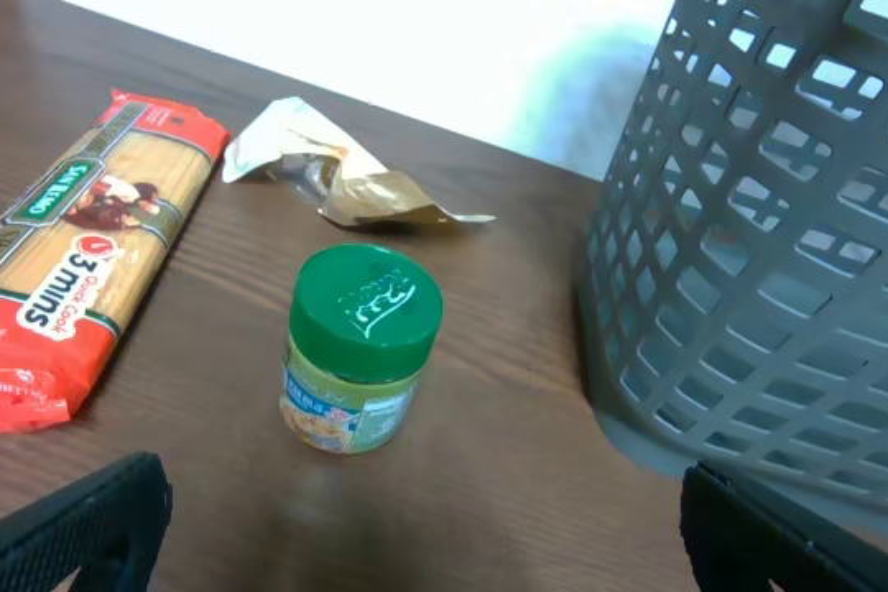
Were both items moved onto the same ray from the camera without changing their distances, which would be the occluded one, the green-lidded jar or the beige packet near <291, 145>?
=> the beige packet
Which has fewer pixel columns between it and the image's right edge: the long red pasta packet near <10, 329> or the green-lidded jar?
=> the green-lidded jar
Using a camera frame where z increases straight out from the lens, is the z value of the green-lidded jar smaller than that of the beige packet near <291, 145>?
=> yes
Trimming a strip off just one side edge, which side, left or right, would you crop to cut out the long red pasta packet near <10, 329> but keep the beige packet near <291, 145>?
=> left
